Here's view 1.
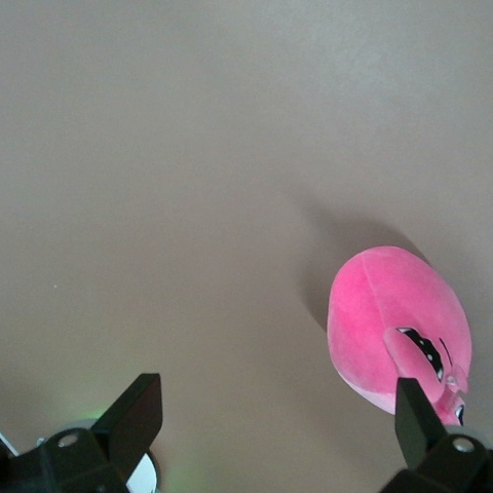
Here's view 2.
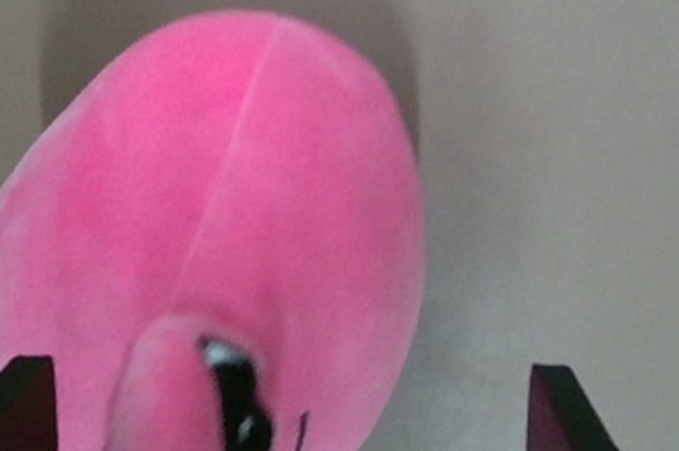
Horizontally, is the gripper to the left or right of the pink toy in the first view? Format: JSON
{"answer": "left"}
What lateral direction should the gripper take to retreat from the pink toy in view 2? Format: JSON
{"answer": "right"}
